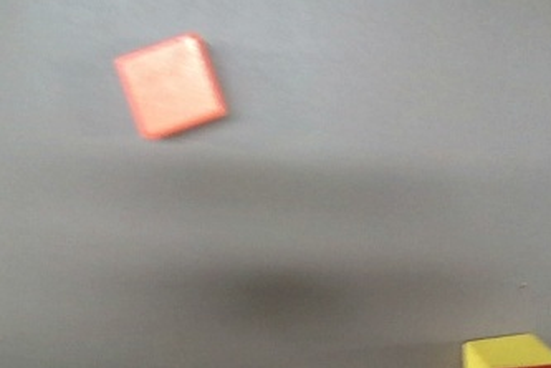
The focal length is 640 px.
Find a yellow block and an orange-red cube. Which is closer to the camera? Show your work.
Yellow block: at (485, 355), depth ≈ 42.6 cm
Orange-red cube: at (169, 77), depth ≈ 37.2 cm
Comparison: 37.2 < 42.6
Closer: orange-red cube
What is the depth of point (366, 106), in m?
0.423
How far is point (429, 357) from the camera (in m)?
0.446
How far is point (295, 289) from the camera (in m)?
0.438
